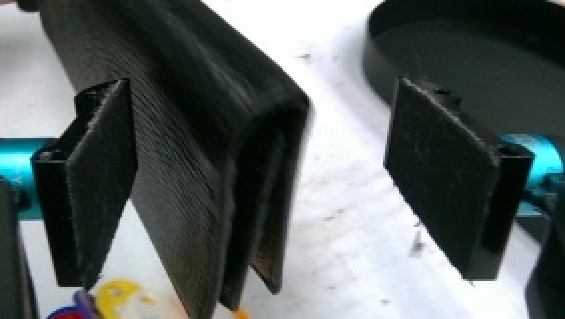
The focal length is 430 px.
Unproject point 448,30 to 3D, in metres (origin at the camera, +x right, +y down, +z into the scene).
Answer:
(0.128, -0.101, 0.352)

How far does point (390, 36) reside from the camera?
0.342 m

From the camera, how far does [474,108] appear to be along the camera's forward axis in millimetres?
283

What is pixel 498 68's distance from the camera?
0.314 meters

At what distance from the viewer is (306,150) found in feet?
0.819

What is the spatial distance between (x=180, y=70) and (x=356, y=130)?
0.562 feet

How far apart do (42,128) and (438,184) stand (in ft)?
0.809

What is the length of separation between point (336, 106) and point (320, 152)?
0.045 m

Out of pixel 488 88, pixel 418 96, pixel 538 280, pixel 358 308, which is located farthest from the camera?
pixel 488 88

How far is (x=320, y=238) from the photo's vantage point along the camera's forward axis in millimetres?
206

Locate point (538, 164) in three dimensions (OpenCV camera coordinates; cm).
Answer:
(4.7, 0.1, 8.8)

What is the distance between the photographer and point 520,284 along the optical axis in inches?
7.63

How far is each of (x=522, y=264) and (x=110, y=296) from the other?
17.3 centimetres

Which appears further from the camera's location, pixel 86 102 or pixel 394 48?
pixel 394 48

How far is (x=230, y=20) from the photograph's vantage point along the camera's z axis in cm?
36.3

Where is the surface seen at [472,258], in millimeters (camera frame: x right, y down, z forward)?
(35, 18, 86)

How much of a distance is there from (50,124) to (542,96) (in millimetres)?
311

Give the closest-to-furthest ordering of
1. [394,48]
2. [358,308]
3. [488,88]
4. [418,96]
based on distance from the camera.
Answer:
[418,96] → [358,308] → [488,88] → [394,48]

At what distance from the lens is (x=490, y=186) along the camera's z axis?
80 millimetres

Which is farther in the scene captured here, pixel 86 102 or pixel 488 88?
pixel 488 88

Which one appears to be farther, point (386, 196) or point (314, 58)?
point (314, 58)

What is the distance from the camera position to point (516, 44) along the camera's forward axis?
0.338m

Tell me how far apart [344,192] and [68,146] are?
170 mm
